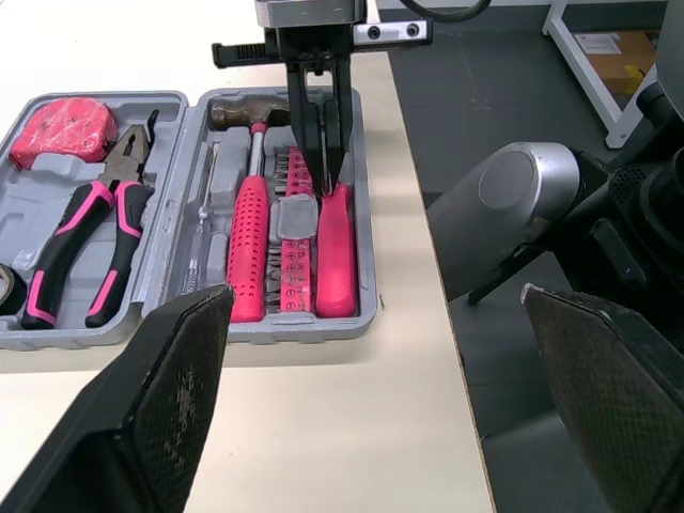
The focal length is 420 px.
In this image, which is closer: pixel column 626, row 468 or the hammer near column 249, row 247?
pixel column 626, row 468

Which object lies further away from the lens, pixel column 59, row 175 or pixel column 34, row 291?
Pixel column 59, row 175 is the more distant one.

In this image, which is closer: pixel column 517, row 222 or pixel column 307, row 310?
Pixel column 307, row 310 is closest.

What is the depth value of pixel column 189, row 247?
The camera is 247 mm from pixel column 189, row 247.

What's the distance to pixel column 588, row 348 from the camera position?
Pixel column 588, row 348 sits about 76 mm away.

